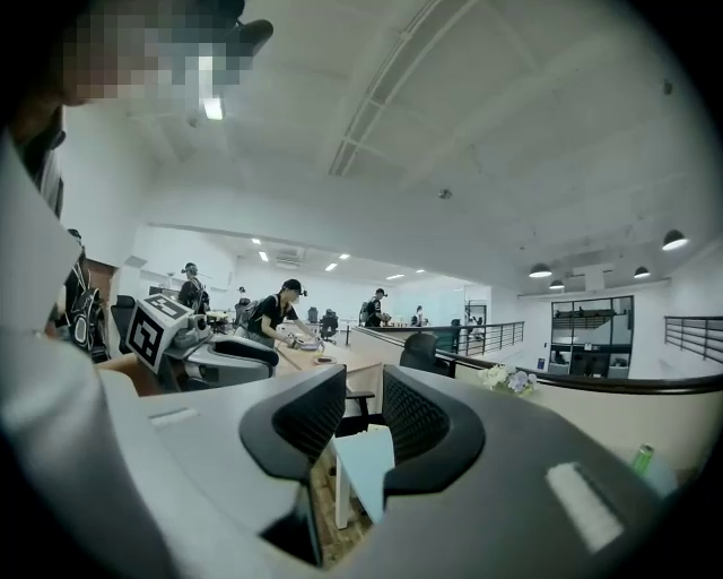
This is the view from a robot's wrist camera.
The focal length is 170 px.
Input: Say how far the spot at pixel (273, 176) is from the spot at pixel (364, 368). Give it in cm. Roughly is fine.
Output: 284cm
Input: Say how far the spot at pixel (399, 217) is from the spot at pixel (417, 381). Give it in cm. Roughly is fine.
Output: 316cm
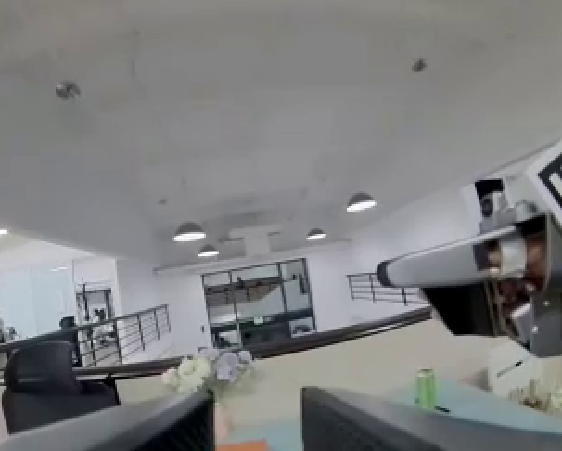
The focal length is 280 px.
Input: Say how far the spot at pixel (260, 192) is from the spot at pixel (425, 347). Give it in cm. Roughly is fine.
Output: 498cm
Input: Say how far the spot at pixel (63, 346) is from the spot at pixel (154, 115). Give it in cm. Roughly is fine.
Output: 314cm
